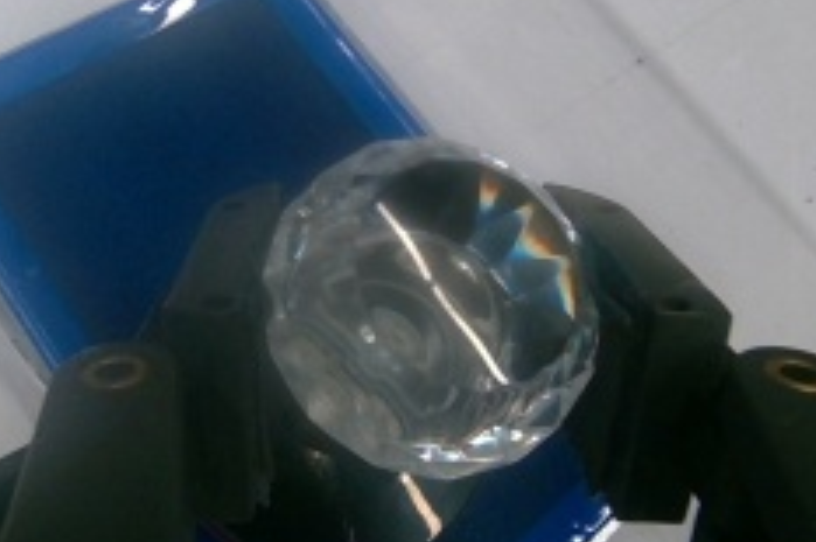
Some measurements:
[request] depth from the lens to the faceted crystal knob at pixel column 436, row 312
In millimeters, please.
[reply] Roughly 82 millimeters from the viewpoint.
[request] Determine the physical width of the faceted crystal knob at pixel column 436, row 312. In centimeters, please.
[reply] 4 centimeters or so.
